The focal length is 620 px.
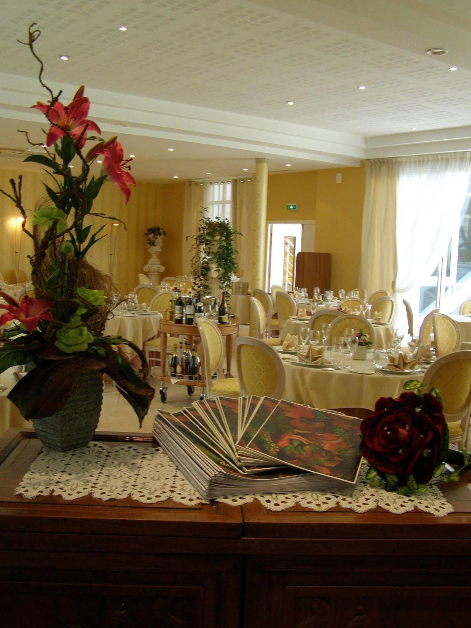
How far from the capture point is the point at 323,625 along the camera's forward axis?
3.47ft

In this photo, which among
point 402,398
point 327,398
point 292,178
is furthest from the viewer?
point 292,178

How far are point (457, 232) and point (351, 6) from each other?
714 cm

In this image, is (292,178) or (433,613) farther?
(292,178)

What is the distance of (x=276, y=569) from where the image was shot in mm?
1045

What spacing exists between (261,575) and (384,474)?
1.01 ft

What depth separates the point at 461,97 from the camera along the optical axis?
27.3ft

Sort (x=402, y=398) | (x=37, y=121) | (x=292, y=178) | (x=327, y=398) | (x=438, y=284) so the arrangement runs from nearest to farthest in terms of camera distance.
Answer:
(x=402, y=398), (x=327, y=398), (x=37, y=121), (x=438, y=284), (x=292, y=178)

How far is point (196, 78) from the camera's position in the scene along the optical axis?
7909 millimetres

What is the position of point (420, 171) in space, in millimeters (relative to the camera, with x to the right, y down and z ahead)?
(3354, -2590, 11330)

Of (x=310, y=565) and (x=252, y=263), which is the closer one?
(x=310, y=565)

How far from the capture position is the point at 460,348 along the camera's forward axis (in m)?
6.31

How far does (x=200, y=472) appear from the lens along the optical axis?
3.79ft

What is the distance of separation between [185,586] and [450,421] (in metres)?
3.59

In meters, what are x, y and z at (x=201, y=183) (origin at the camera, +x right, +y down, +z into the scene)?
(-0.88, -3.33, 15.98)

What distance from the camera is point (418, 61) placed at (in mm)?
6768

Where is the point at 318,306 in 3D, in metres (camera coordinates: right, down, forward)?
(1.23, -0.11, 9.28)

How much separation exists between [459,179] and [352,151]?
204cm

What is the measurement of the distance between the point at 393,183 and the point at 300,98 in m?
3.67

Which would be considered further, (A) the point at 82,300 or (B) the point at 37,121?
(B) the point at 37,121

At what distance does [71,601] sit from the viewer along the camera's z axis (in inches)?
40.8

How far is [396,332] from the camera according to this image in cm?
498

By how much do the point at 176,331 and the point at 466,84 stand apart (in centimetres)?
472
